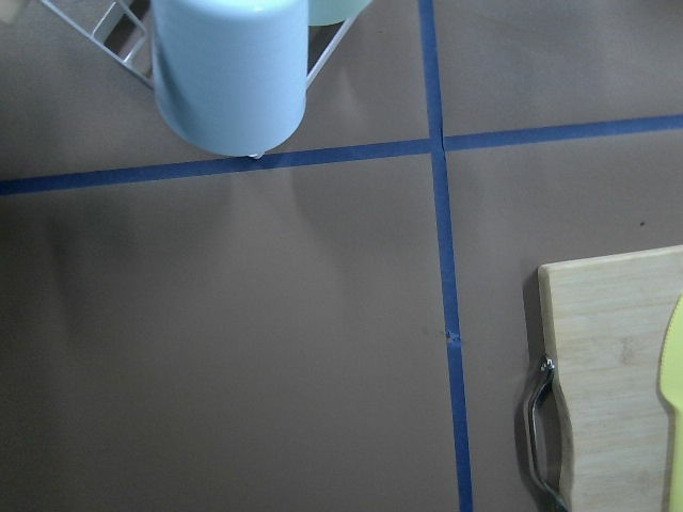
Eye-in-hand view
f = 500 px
How far into the scene is the pale blue cup at (231,69), counting from the camera?
A: 19.6 cm
B: 27.7 cm
A

Depth reading at the bamboo board at (608,374)?
A: 33.4 cm
B: 22.0 cm
C: 50.7 cm
A

How far away does the spot at pixel (52,305) sit from the point where this was shot?
A: 19.9 cm
B: 34.1 cm
C: 11.7 cm
B

Depth reading at the spot at pixel (580,30)?
A: 121.5 cm
B: 33.1 cm
C: 78.8 cm
D: 51.1 cm
B

Estimate depth: the spot at pixel (385,116).
A: 86.9 cm
B: 140.2 cm
C: 53.9 cm
D: 33.4 cm
D

Looking at this photo, what's the depth of the spot at pixel (161,292)?
A: 34.1 cm
B: 58.1 cm
A

The spot at pixel (215,320) — depth?
A: 34.2 cm
B: 139.9 cm
C: 69.2 cm
A

